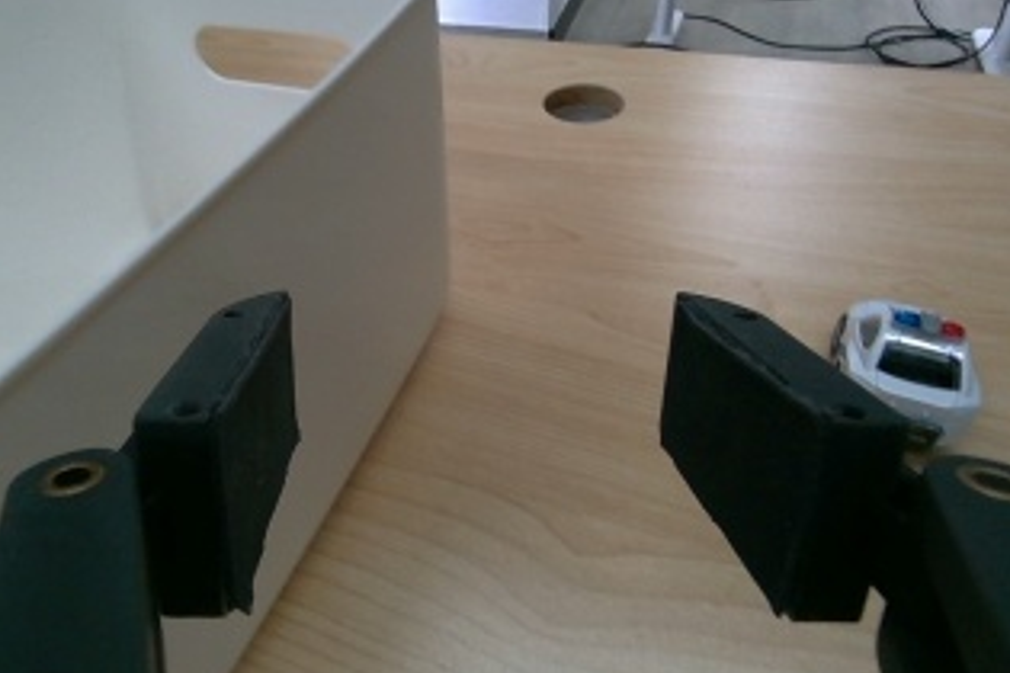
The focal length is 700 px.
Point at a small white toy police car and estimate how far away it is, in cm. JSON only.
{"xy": [899, 347], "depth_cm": 23.6}
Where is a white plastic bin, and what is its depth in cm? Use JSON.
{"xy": [27, 187], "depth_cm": 29.3}
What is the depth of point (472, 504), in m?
0.24
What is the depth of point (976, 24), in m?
1.74
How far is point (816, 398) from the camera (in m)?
0.07
